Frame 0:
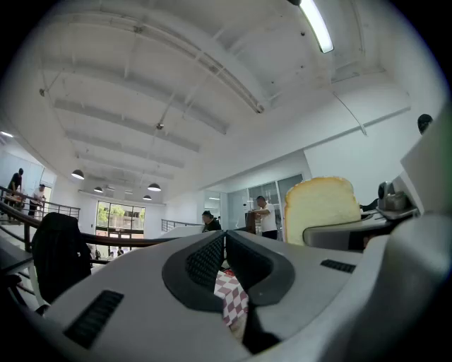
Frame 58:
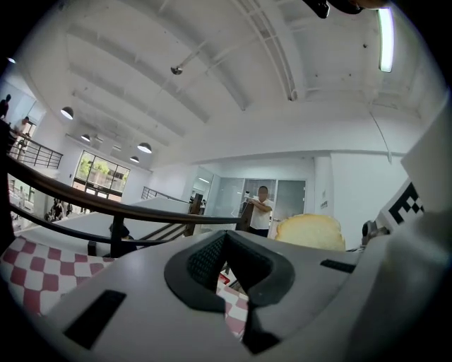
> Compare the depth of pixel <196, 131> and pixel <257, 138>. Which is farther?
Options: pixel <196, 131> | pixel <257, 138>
pixel <196, 131>
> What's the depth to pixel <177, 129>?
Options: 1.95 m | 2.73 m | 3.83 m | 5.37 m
3.83 m
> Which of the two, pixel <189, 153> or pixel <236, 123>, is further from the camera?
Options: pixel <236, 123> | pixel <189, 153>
pixel <189, 153>
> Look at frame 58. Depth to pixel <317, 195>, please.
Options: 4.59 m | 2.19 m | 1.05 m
2.19 m
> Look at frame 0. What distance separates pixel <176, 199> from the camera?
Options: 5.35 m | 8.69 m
5.35 m
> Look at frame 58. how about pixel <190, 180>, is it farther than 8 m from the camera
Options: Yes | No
No
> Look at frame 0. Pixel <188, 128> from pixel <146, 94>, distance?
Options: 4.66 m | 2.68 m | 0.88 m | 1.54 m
1.54 m
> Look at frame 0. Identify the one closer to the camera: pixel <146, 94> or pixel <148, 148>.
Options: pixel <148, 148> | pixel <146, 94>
pixel <146, 94>
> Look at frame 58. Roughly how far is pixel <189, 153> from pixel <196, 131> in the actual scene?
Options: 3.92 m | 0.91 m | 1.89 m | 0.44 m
0.91 m
